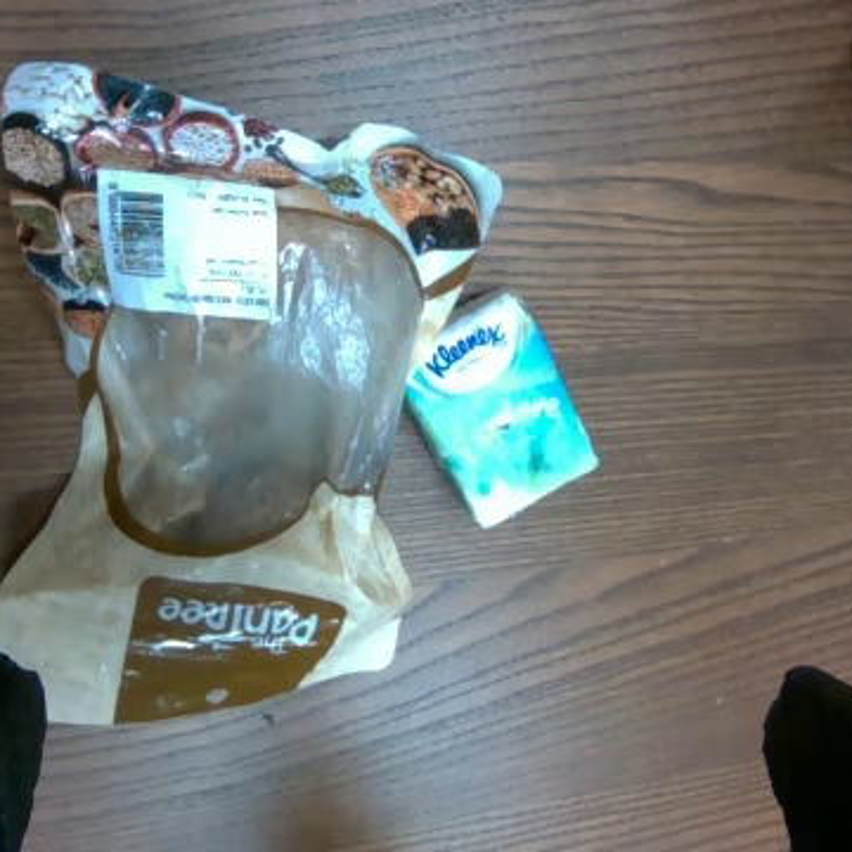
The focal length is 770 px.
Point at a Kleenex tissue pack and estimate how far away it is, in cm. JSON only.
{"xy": [486, 394], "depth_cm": 27.3}
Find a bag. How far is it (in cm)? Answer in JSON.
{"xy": [249, 259], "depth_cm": 22.1}
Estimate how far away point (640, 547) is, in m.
0.340
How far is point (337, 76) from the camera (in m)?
0.264
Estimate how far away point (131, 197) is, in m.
0.210
